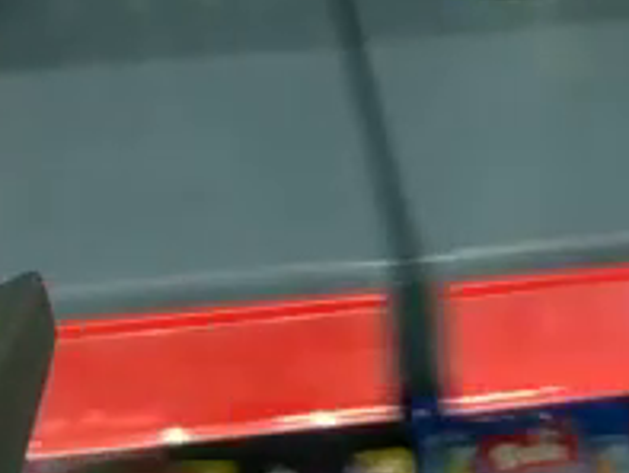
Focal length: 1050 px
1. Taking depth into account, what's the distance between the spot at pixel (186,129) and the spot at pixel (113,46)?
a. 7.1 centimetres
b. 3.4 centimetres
a
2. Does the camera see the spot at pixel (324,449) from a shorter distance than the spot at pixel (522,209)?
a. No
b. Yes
a
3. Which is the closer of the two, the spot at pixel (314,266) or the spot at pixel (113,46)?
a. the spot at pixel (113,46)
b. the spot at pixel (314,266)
b
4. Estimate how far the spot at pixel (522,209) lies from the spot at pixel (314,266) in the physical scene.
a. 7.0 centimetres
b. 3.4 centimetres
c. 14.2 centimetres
a
